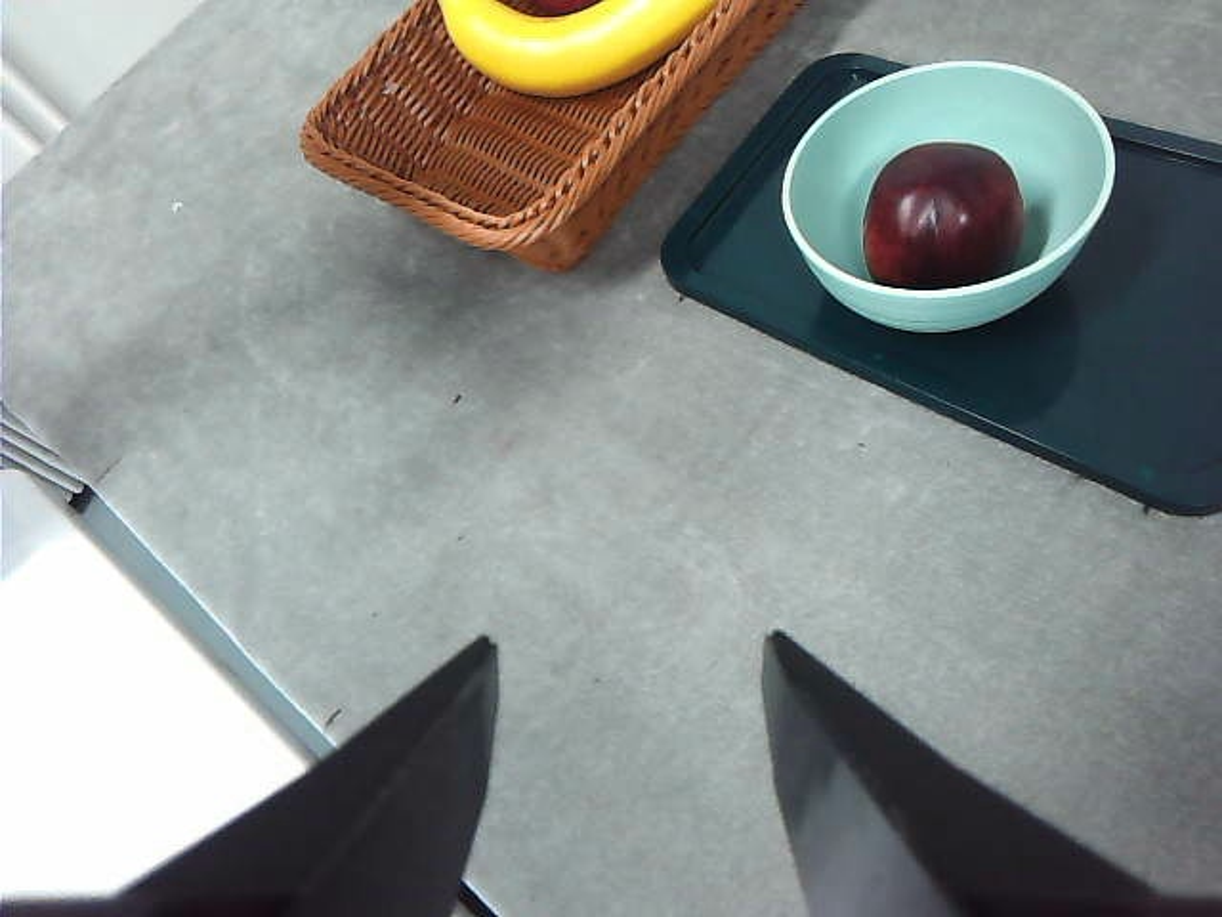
- Would you mind estimating how wide the teal bowl is? Give it in metres. Tell me briefly.
- Looks like 0.120m.
- From the dark tray at (1125, 362), how far is the teal bowl at (825, 149)? Give it in metres. Tell me briefly.
- About 0.148m apart.
